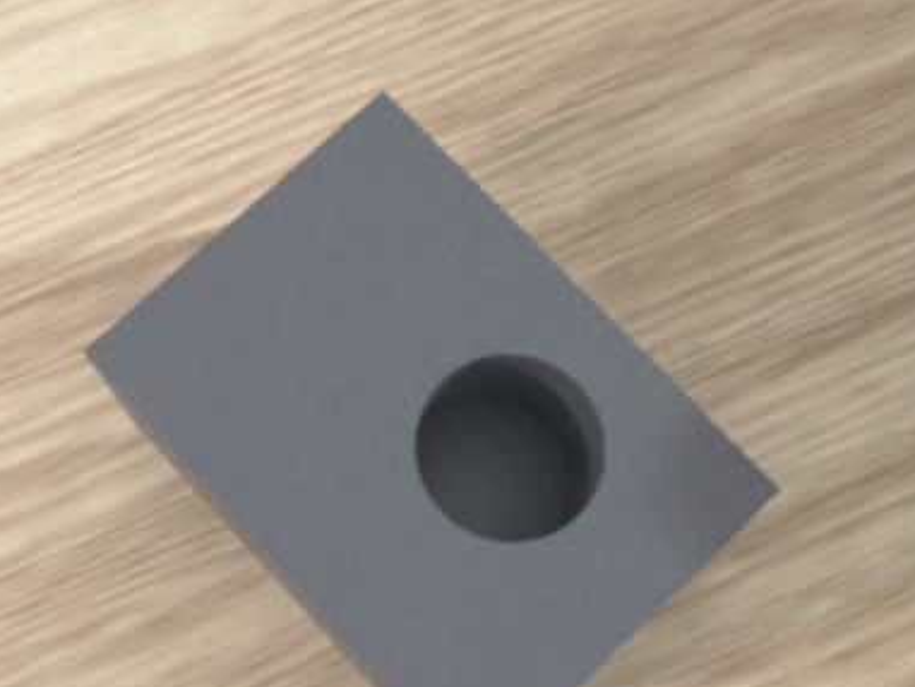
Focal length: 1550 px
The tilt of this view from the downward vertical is 14°.
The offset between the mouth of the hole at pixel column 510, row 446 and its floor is 4.2 centimeters.
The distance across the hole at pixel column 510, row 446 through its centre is 3.3 centimeters.
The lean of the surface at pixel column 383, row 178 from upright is 90°.
